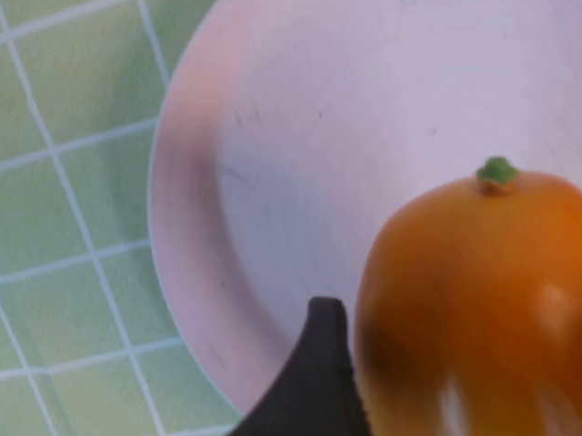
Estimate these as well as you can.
more remote of point x=112, y=174 and point x=480, y=47	Point x=112, y=174.
distance camera to point x=259, y=331	21.1 cm.
point x=132, y=115 depth from viewpoint	20.6 cm.
point x=21, y=49 z-depth	20.7 cm.
est. distance point x=112, y=174 to point x=24, y=297	6.9 cm.
spatial distance point x=259, y=331 to point x=21, y=49	13.7 cm.
point x=24, y=297 z distance from camera	23.3 cm.
